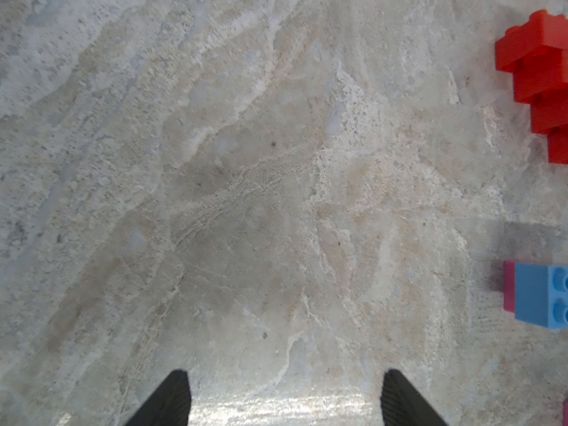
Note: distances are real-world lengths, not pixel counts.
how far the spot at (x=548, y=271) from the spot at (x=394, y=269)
8 cm.
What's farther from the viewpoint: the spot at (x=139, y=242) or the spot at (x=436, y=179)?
The spot at (x=436, y=179).
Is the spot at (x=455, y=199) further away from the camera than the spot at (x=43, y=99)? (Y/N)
Y.
